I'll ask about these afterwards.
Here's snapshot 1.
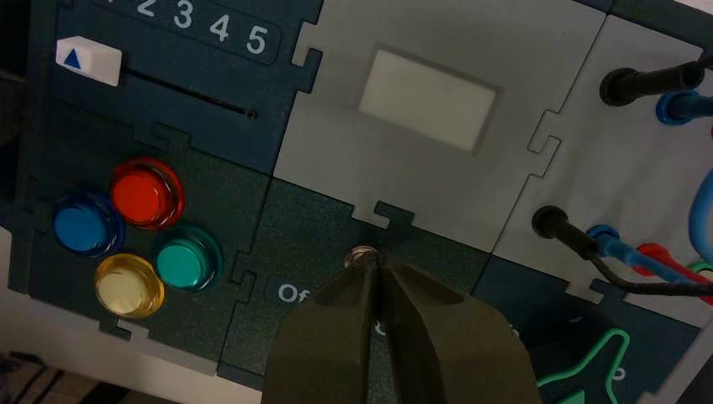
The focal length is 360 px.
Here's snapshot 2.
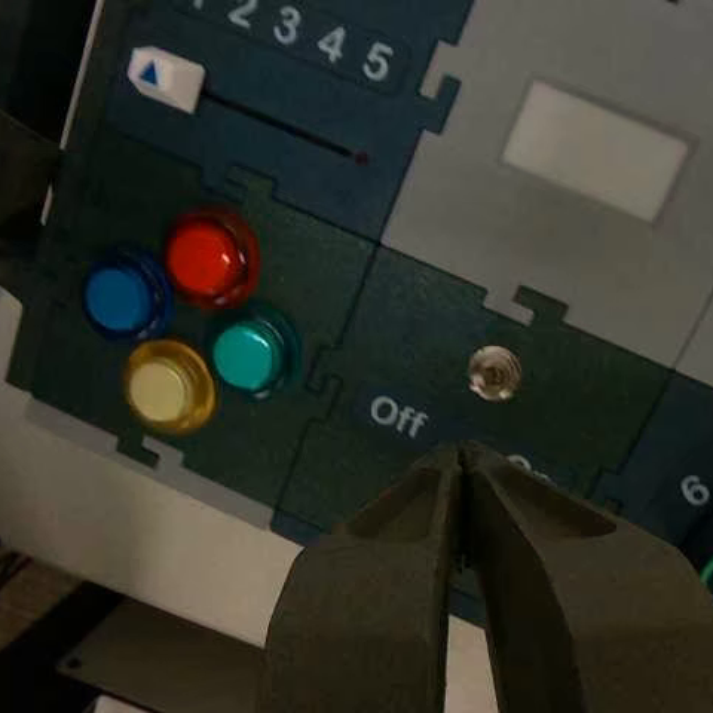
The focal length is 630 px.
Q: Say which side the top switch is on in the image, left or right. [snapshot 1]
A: left
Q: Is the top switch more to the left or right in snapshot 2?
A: right
